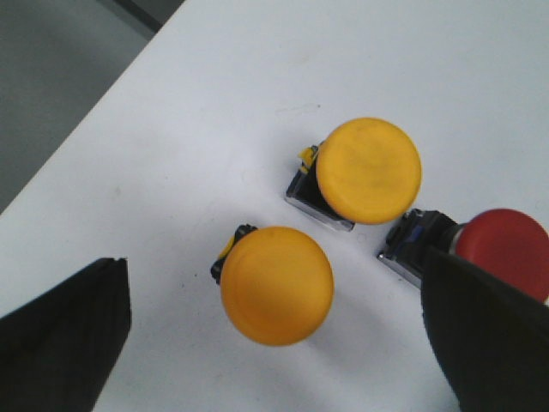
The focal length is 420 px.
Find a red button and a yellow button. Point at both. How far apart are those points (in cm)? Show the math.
Red button: pixel (502, 240), depth ≈ 15.4 cm
Yellow button: pixel (277, 279), depth ≈ 14.1 cm
Difference in the image plane ≈ 8.3 cm
Depth difference = 15.4 - 14.1 = 1.3 cm
Total distance = sqrt(difference in the image plane^2 + depth difference^2) = sqrt(8.3^2 + 1.3^2) = 8.4 cm
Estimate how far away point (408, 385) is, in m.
0.218
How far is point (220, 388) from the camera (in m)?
0.206
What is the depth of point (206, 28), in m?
0.228
